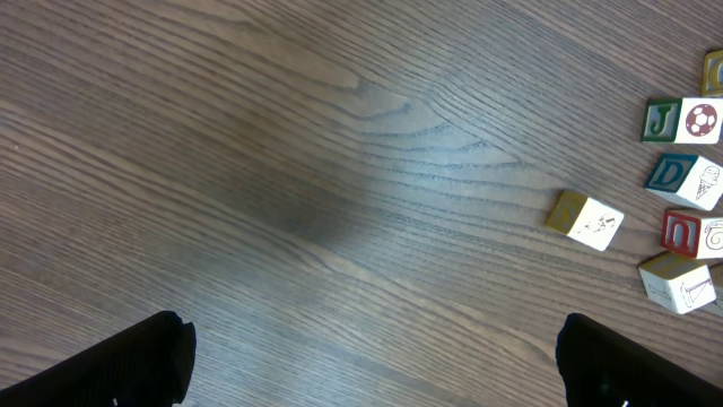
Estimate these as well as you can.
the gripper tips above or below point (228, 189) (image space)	below
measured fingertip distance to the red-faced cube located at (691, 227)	11.6 in
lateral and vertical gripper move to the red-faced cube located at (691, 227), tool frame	right by 9.5 in / down by 2.3 in
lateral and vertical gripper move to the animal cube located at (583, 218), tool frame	right by 6.0 in / down by 1.8 in
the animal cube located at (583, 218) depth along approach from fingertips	5.9 in
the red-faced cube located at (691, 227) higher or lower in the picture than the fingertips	higher
